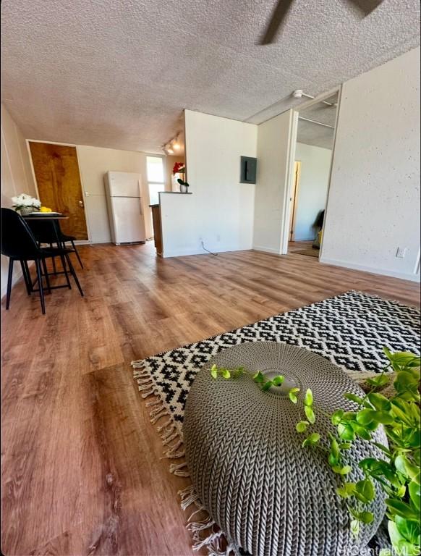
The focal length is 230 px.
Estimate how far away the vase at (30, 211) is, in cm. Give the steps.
Edge pixels: (19, 212), (39, 209)
Real span ≈ 16.8 cm
Span in the image = √((39 - 19)² + (212 - 209)²) = 20 px
Depth = focal length × real span / span in the image = 230 × 16.8 / 20 = 193.2 cm
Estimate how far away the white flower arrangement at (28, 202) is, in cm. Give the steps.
Edge pixels: (11, 202), (40, 201)
Real span ≈ 22.6 cm
Span in the image = √((40 - 11)² + (202 - 201)²) = 29 px
Depth = focal length × real span / span in the image = 230 × 22.6 / 29 = 179.2 cm
